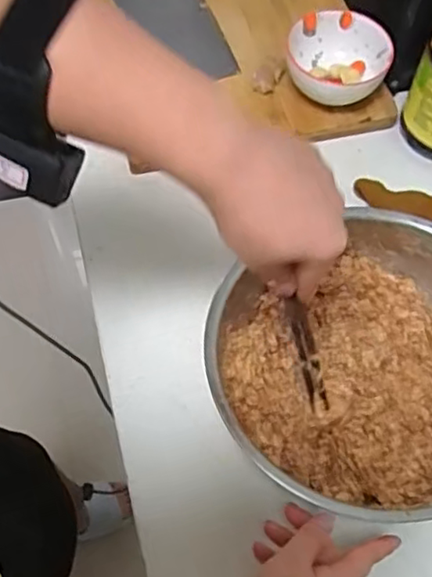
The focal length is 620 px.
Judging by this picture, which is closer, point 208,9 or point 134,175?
point 134,175

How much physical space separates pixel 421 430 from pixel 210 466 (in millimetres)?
184

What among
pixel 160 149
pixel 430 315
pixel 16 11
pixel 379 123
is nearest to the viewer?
pixel 16 11

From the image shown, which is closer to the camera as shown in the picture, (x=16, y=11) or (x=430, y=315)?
(x=16, y=11)

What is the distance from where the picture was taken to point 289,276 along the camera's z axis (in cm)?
39.4

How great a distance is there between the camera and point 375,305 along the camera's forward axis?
57.7cm

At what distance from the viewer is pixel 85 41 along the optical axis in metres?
0.279

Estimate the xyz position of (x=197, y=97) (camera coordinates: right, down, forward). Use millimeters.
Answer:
(-8, -86, 298)

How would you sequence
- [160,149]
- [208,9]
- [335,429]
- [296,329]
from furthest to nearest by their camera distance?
[208,9] → [335,429] → [296,329] → [160,149]

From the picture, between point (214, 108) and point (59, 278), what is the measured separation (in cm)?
146.1

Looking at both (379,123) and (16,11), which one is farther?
(379,123)

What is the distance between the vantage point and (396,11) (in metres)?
0.853

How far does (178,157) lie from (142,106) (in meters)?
0.028

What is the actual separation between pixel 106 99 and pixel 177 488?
35.5 cm

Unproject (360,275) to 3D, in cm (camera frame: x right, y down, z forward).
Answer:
(13.6, -1.1, 58.3)

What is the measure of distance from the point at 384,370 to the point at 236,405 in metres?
0.131

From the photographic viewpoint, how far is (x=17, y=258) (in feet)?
5.533

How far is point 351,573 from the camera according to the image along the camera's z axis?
0.375 meters

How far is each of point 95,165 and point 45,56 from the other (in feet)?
1.352

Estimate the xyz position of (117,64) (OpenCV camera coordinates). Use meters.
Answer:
(-0.042, -0.096, 0.285)

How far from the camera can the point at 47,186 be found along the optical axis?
0.325 metres

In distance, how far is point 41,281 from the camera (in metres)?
1.699

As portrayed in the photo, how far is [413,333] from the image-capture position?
572mm
